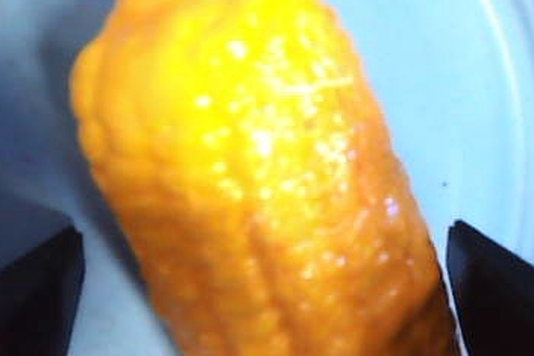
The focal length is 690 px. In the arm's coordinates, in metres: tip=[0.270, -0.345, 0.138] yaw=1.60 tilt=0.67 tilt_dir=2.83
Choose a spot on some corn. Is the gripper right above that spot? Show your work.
Corn: pixel (264, 212)
Where the gripper would land: (273, 243)
Error right in the image ~ -0.008 m
Error up in the image ~ 0.003 m
Image right, in the arm's axes = (cos(yaw), sin(yaw)) = (cos(1.60), sin(1.60)) = (-0.029, 1.000)
Image up, in the arm's axes = (-sin(yaw), cos(yaw)) = (-1.000, -0.029)
Move = error right * image right + error up * image up = -0.008 * (-0.029, 1.000) + 0.003 * (-1.000, -0.029) = (-0.003, -0.008) m
Target = tip + move = (0.270, -0.345) + (-0.003, -0.008) = (0.267, -0.353) m
Distance to move = sqrt((-0.003)**2 + (-0.008)**2) = 0.009 m
Lined up (within 0.02 m)? 0.009 < 0.02, so yes
